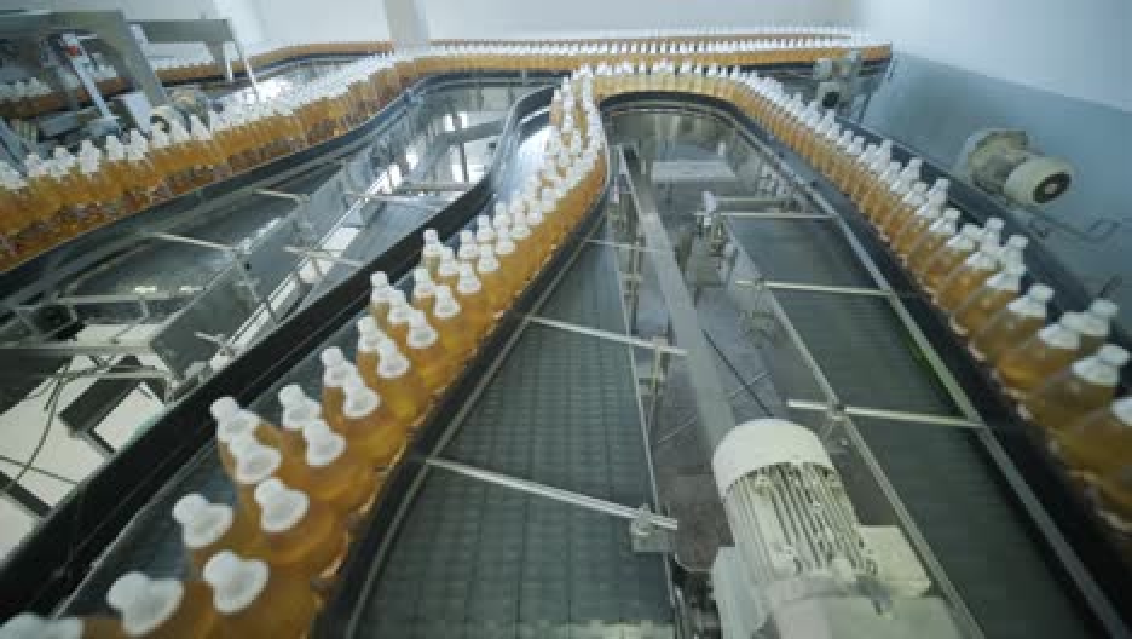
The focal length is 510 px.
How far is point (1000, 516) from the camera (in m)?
0.680
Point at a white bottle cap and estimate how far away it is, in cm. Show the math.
Pixel: (235, 582)
Edges: (209, 584), (269, 574)
Size in the image = sqrt((269 - 209)^2 + (584 - 574)^2) = 61 px
Physical size: about 4.7 cm
Depth = focal length * physical size / size in the image = 510 * 4.7 / 61 = 39.3 cm
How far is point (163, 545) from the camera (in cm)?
59.3
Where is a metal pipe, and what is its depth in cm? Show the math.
Pixel: (555, 494)
Edges: (426, 461), (678, 526)
Size in the image = sqrt((678 - 426)^2 + (526 - 461)^2) = 260 px
Physical size: about 32.2 cm
Depth = focal length * physical size / size in the image = 510 * 32.2 / 260 = 63.2 cm
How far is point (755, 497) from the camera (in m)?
0.459
